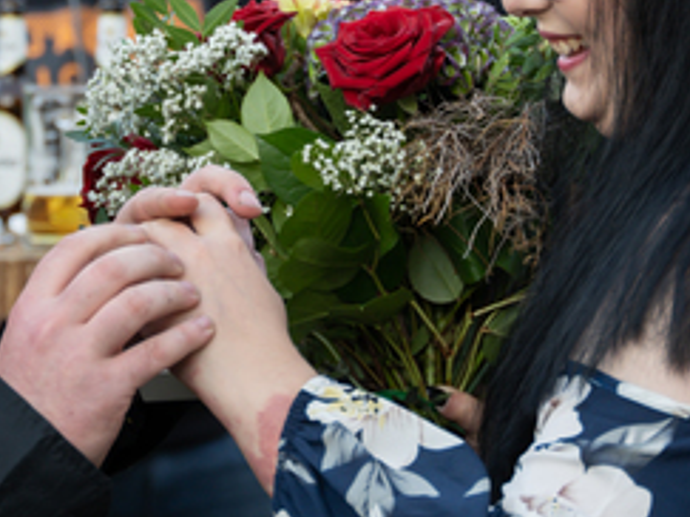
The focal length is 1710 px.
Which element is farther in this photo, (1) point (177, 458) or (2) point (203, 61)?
(1) point (177, 458)

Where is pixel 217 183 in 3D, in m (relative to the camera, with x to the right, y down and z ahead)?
(-0.14, -0.08, 1.93)

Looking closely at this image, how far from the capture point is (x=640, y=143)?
5.70ft

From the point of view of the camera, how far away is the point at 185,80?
6.75ft

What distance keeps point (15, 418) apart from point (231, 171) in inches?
16.7

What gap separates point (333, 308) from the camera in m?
1.99

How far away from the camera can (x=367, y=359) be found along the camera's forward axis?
6.87 ft

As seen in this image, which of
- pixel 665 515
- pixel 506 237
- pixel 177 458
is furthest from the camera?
pixel 177 458

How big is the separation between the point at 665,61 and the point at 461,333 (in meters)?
0.46

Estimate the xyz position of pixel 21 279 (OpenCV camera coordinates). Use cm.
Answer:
(-65, 4, 342)

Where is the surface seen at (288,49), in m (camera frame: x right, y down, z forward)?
(-0.07, -0.26, 2.11)

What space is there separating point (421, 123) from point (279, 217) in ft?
0.64

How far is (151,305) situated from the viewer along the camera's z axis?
69.4 inches

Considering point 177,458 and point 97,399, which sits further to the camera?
point 177,458

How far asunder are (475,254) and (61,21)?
2.41m

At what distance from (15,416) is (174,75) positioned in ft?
1.76

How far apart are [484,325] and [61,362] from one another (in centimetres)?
55

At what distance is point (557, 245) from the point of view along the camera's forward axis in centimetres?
182

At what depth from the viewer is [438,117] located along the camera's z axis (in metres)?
1.98

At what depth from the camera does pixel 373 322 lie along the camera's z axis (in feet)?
6.72

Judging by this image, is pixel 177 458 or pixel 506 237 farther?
pixel 177 458

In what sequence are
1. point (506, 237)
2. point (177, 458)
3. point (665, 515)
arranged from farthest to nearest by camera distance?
point (177, 458) > point (506, 237) > point (665, 515)

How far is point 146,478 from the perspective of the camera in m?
3.68
